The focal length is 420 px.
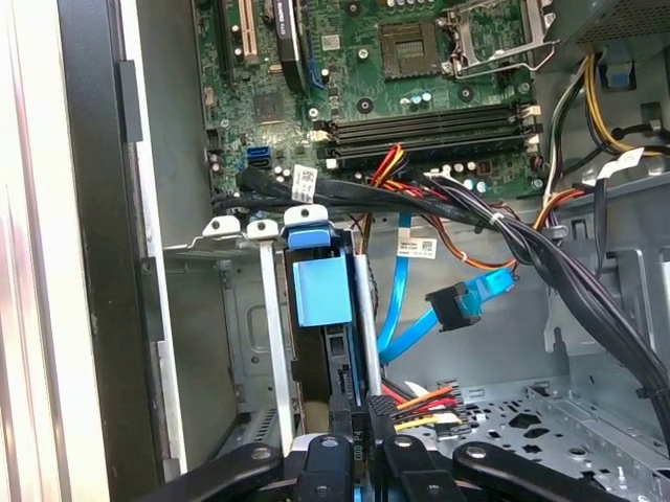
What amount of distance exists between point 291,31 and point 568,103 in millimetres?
203

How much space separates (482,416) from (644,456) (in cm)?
9.7

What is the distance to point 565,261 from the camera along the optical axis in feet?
0.727

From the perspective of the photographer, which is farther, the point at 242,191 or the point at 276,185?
the point at 242,191

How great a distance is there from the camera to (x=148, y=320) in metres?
0.154

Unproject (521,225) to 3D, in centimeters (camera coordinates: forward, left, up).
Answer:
(24.2, -11.1, 1.8)

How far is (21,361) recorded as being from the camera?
0.328m

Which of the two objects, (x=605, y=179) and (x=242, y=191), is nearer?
(x=605, y=179)

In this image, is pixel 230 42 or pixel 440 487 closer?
pixel 440 487

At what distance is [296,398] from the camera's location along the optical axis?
0.169 metres

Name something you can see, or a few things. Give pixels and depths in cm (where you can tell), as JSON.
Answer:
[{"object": "blue cable", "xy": [465, 303]}, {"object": "disk", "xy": [319, 293], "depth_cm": 16.6}, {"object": "motherboard", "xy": [419, 63], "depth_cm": 30.5}]

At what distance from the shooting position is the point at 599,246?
0.229 m

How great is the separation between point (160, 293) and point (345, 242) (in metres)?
0.076

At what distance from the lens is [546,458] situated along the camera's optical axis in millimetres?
221

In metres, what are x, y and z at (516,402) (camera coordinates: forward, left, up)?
(0.300, -0.134, -0.107)

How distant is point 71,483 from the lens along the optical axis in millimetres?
324

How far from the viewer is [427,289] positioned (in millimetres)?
320

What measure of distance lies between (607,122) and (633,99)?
27mm
